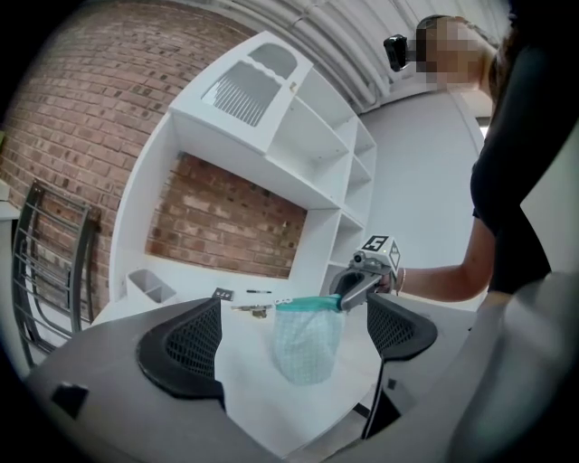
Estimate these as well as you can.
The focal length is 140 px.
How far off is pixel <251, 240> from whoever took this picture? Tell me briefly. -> The depth is 0.698 metres.
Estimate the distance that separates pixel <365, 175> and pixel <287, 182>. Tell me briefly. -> About 0.578 metres.
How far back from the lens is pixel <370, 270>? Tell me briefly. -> It's about 0.252 metres away.
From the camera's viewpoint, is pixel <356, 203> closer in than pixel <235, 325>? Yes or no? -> no
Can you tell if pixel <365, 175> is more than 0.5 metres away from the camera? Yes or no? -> yes
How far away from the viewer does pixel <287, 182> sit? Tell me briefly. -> Its depth is about 0.512 metres.
